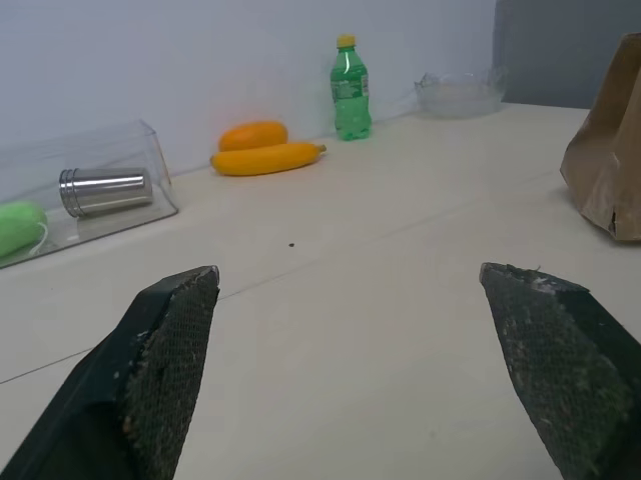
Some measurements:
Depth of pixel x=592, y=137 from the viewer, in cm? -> 30.4
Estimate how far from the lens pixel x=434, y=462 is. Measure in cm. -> 14.9
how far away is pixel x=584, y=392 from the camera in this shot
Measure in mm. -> 65
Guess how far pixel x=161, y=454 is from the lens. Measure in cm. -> 6.8
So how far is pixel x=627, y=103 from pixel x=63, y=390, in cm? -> 34.8
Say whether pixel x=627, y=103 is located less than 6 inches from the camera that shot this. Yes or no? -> no
